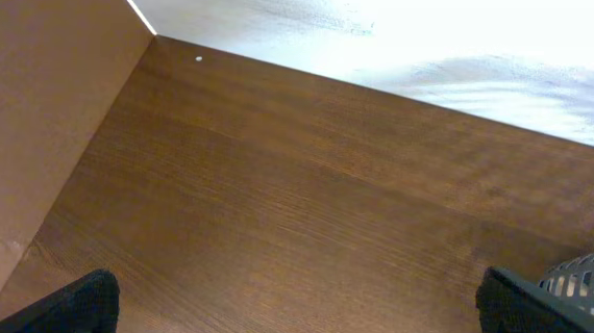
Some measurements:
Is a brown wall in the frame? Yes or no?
yes
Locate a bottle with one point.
The camera can't see the bottle from here.
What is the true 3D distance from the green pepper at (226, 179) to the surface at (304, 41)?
I can't tell, because I don't see any green pepper.
